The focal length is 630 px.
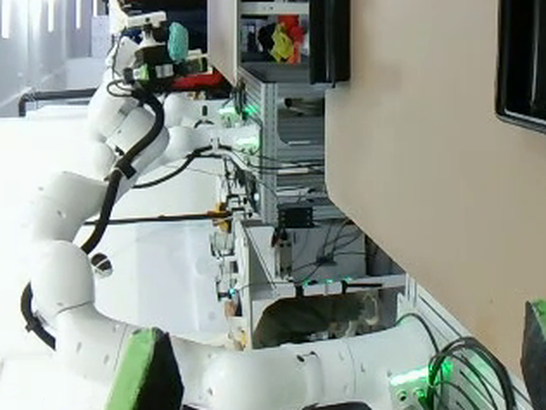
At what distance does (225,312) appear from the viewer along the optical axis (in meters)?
2.67

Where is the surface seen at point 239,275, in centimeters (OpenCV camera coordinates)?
(-14.8, 30.3, 268.1)

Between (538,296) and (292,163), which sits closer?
(538,296)

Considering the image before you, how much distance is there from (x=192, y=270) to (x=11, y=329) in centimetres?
203.1

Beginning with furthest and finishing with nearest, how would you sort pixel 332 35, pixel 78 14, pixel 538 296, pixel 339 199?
pixel 78 14 → pixel 339 199 → pixel 332 35 → pixel 538 296

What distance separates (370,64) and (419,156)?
0.652 feet

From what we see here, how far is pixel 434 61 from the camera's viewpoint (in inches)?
25.61

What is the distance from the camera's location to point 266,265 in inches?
122.84

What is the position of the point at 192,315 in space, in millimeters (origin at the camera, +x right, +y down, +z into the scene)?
(-351, 472, 2652)

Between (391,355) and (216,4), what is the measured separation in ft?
6.73

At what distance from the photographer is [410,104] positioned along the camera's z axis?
28.46 inches

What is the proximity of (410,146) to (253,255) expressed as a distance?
2.14 m

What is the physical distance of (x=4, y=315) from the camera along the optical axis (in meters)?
3.96

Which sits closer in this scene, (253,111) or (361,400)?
(361,400)

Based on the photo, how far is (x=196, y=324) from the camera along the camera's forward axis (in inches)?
104.10

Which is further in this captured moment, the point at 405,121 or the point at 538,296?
the point at 405,121

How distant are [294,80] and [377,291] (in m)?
1.10

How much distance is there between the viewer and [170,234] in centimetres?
273.2

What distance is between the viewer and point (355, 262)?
11.297ft

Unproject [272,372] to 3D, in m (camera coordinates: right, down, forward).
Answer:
(-0.006, 0.264, 0.968)

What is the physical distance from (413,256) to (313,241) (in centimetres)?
259.5

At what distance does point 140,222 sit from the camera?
2.73 metres

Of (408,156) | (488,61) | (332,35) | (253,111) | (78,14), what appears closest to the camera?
(488,61)
